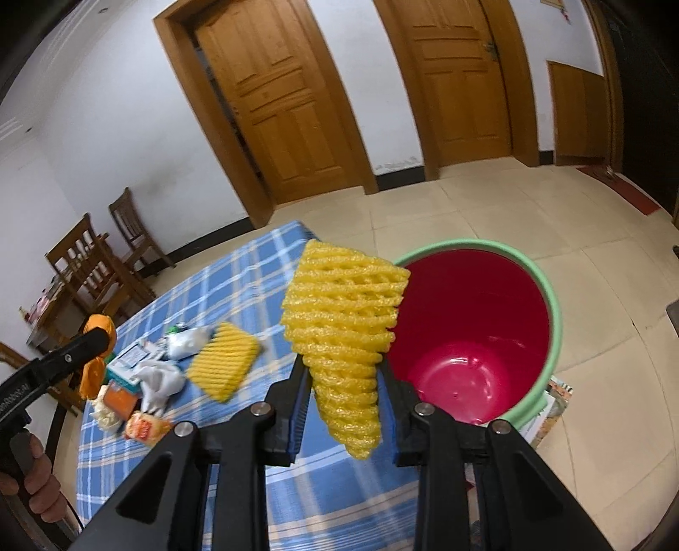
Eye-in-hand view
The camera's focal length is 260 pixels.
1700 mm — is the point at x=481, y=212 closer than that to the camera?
Yes.

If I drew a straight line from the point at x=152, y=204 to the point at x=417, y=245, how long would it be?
2140 mm.

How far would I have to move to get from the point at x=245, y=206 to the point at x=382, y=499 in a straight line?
2026 mm.

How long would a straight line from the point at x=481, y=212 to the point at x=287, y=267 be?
1263 mm.

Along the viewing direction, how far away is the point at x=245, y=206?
1829 mm.

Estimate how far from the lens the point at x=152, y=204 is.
1731 mm.

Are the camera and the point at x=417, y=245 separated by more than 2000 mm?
No.

